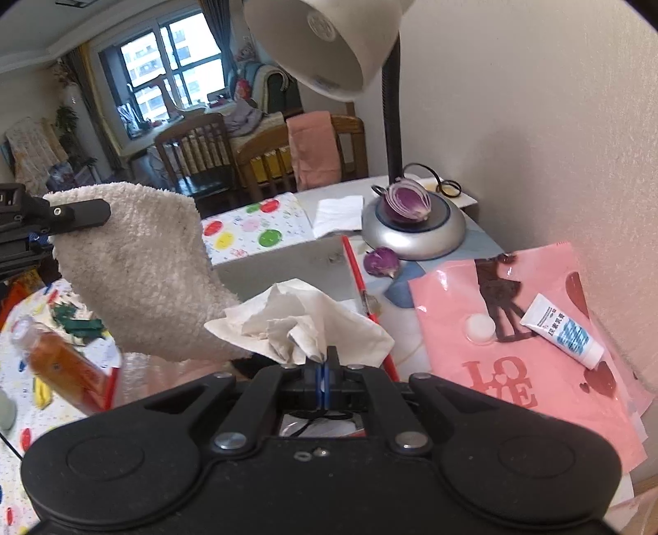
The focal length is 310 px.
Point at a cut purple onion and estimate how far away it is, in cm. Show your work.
Position in the image: (407, 197)
Edge pixels: (389, 186), (429, 213)
Apparent size = sqrt((429 - 389)^2 + (213 - 186)^2) = 48 px
Actual size ≈ 7.1 cm
Distance = focal length * actual size / apparent size = 310 * 7.1 / 48 = 45.9 cm
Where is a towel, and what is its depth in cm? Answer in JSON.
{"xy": [311, 136], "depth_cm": 94.8}
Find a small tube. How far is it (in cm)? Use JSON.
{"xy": [542, 318], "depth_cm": 30.8}
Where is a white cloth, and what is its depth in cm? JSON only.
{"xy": [291, 322], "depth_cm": 13.8}
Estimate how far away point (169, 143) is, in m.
1.562
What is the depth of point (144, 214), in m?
0.184
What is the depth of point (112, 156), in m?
3.656
